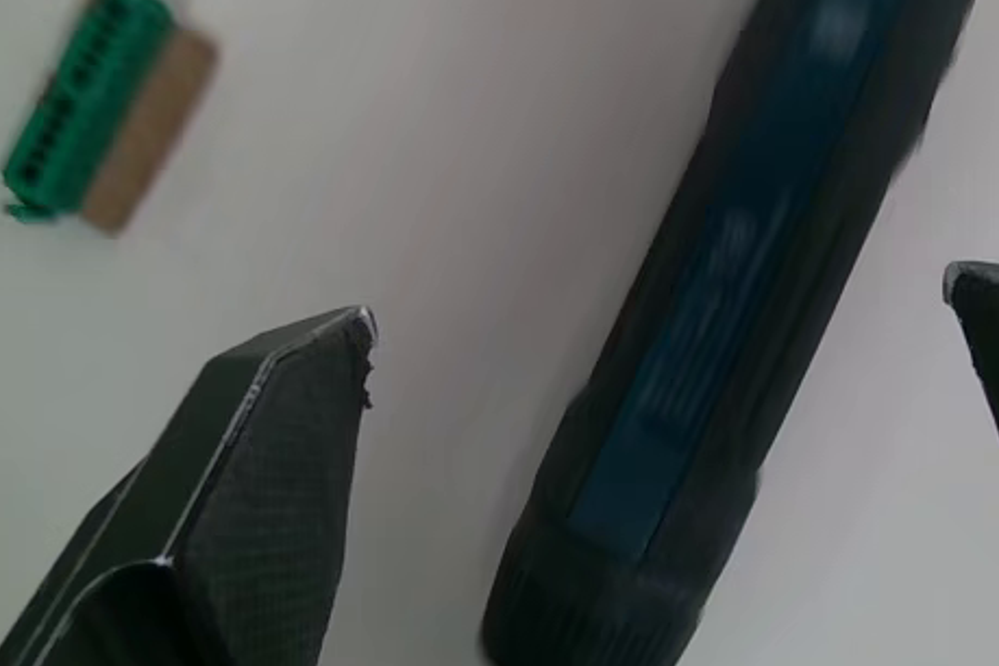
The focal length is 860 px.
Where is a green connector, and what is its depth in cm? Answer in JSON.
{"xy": [125, 29], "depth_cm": 15.8}
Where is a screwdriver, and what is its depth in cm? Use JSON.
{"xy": [640, 497], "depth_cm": 14.4}
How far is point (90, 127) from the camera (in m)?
0.16
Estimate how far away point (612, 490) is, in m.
0.14
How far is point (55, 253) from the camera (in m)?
0.17
